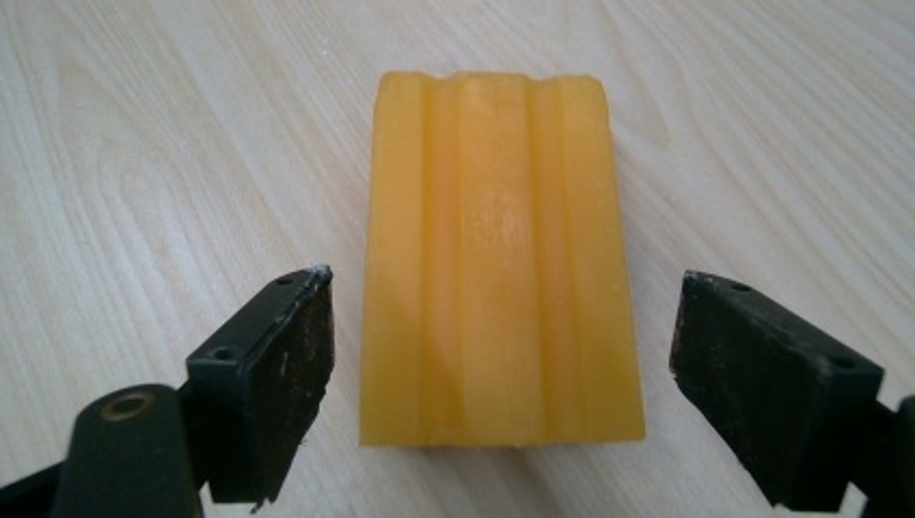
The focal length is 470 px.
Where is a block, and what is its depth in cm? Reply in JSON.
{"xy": [497, 260], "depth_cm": 12.9}
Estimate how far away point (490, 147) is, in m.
0.138
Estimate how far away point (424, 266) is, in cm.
12.7
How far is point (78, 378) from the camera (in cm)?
14.3
